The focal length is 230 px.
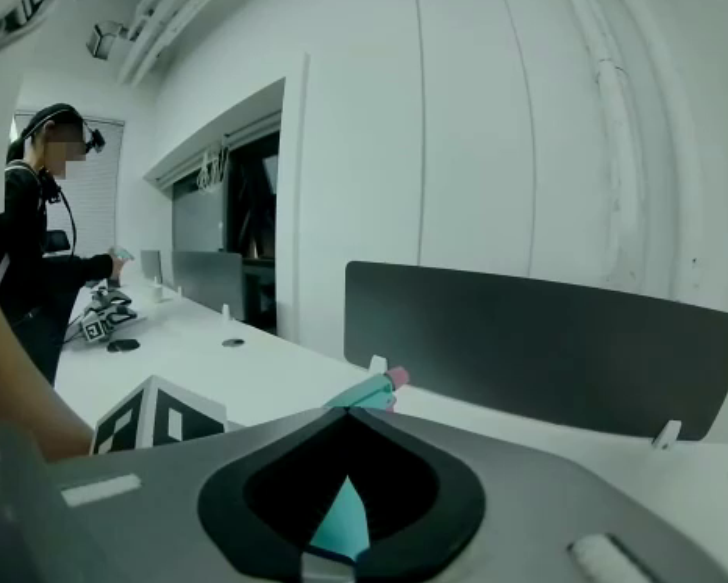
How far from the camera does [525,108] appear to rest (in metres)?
0.463

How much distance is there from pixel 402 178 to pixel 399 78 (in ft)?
1.120

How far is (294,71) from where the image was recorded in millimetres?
703

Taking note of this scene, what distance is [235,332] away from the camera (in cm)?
68.3

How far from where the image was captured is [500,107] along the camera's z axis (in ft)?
1.608

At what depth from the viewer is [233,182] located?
1.290 meters

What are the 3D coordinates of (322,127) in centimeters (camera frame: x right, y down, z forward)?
(-14.0, -58.0, 71.9)

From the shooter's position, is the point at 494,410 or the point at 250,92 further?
the point at 250,92

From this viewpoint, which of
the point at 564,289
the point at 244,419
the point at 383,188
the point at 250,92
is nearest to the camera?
the point at 564,289

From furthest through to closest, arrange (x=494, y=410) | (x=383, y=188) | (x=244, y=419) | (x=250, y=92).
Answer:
(x=250, y=92)
(x=383, y=188)
(x=494, y=410)
(x=244, y=419)

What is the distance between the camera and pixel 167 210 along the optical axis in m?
1.850

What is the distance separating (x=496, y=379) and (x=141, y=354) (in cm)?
82.3

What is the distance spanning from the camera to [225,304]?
2.549 feet

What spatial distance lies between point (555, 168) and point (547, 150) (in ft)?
0.160

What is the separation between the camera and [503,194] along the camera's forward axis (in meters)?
0.537

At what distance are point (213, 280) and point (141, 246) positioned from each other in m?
1.817

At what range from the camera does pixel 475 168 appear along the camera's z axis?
1.820 feet

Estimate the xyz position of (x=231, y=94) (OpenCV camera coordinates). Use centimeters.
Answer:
(-66.4, -101.4, 88.1)

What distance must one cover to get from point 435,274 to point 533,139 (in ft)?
1.601

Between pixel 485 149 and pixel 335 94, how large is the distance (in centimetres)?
54.7

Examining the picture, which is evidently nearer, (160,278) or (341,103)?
(341,103)

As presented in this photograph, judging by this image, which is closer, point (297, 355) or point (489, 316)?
point (489, 316)

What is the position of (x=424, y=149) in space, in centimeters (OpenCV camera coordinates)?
(17.6, -40.3, 60.1)
